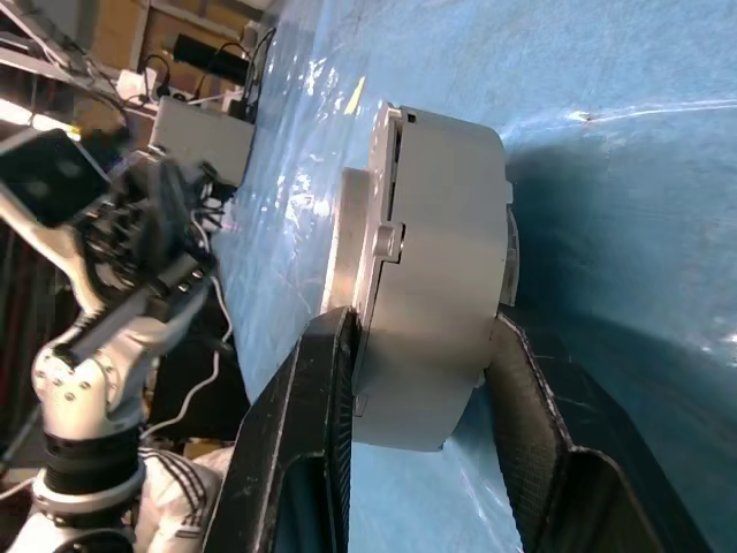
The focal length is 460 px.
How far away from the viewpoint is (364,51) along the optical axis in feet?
0.993

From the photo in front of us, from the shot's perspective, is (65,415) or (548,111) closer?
(548,111)

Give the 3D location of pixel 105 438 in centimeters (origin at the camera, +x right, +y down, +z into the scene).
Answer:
(-17.3, 10.7, 30.0)

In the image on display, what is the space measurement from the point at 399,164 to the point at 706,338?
0.216 feet

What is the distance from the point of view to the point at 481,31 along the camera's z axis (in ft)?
0.564

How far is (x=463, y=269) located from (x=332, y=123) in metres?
0.286

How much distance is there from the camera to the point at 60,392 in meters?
0.275

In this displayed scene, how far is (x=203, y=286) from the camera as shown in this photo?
22.9 centimetres

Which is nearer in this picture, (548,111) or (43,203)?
(548,111)

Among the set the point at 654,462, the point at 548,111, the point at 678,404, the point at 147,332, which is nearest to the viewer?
the point at 654,462

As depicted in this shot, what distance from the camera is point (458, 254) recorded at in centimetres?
8.5

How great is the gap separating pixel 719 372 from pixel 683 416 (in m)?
0.010

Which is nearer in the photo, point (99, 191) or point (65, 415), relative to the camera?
point (99, 191)

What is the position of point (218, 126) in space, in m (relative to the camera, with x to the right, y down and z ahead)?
(-0.241, -0.251, 0.745)

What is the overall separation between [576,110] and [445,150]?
0.163ft

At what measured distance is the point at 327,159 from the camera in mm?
335

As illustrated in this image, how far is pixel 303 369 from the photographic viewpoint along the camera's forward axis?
73 millimetres

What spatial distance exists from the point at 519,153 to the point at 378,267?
7.9 cm

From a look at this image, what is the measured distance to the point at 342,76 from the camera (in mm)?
340

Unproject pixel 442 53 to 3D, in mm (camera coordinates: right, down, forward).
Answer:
(35, -99, 197)

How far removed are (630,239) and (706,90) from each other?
32 millimetres

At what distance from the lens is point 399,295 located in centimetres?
8.5

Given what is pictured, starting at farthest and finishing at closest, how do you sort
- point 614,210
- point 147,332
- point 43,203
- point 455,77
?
point 147,332 > point 43,203 > point 455,77 > point 614,210
